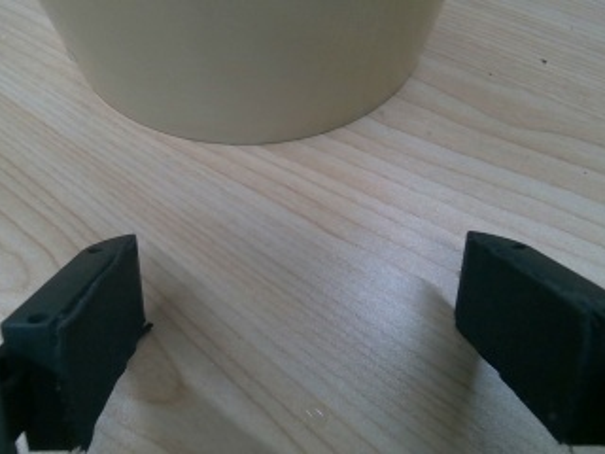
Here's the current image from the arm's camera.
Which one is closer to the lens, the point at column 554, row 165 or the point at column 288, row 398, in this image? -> The point at column 288, row 398
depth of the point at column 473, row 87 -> Around 14.6 cm
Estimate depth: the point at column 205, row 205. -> Around 11.6 cm
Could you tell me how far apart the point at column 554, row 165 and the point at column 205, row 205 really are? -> Around 10.6 cm
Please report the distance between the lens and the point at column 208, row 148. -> Around 12.6 cm
